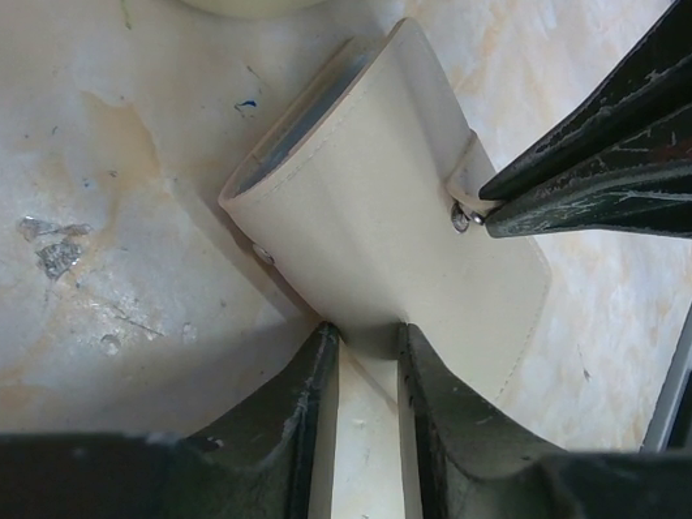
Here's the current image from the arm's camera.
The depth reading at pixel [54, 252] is 4.3in.
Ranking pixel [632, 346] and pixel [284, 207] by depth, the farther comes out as pixel [632, 346].
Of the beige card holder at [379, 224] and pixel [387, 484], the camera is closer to the beige card holder at [379, 224].
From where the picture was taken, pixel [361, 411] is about 6.5in away.
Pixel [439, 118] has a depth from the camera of 6.1in.
